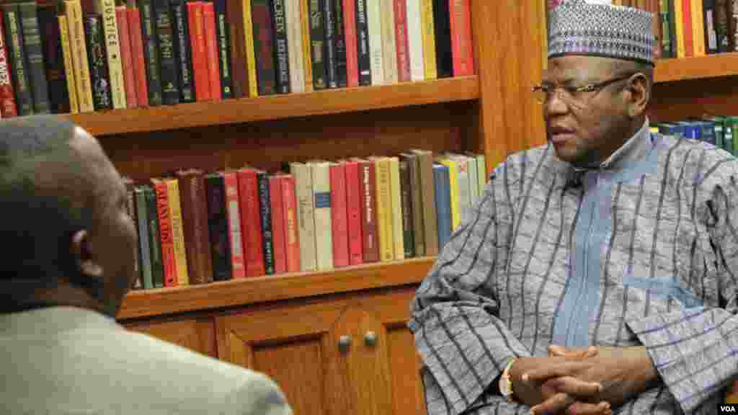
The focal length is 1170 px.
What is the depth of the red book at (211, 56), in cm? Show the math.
Opposite edges: (208, 1), (214, 100)
Actual size ≈ 23.7 cm
Apparent size = sqrt((214 - 208)^2 + (100 - 1)^2) = 99 px
Distance from the camera = focal length * actual size / apparent size = 1170 * 23.7 / 99 = 280.1 cm
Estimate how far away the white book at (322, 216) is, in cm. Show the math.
Opposite edges: (320, 162), (324, 270)
Actual size ≈ 26.8 cm
Apparent size = sqrt((324 - 320)^2 + (270 - 162)^2) = 108 px
Distance from the camera = focal length * actual size / apparent size = 1170 * 26.8 / 108 = 290.3 cm
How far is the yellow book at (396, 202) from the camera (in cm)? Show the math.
Opposite edges: (395, 157), (399, 259)
Actual size ≈ 25.6 cm
Apparent size = sqrt((399 - 395)^2 + (259 - 157)^2) = 102 px
Distance from the camera = focal length * actual size / apparent size = 1170 * 25.6 / 102 = 293.6 cm
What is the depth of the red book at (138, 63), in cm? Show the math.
Opposite edges: (132, 6), (142, 107)
Actual size ≈ 24.1 cm
Apparent size = sqrt((142 - 132)^2 + (107 - 6)^2) = 101 px
Distance from the camera = focal length * actual size / apparent size = 1170 * 24.1 / 101 = 279.2 cm
